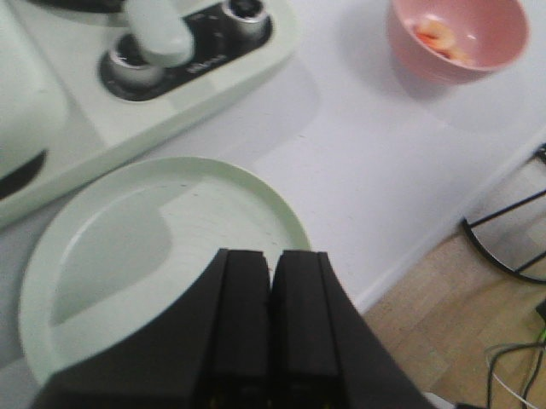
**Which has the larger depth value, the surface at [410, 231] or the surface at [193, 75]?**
the surface at [410, 231]

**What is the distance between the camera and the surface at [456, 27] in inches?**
17.0in

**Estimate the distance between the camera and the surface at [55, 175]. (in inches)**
9.8in

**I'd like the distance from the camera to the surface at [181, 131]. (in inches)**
13.4in

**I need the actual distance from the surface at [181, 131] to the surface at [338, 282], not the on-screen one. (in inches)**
10.4in

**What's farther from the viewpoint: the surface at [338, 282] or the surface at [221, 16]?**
the surface at [221, 16]

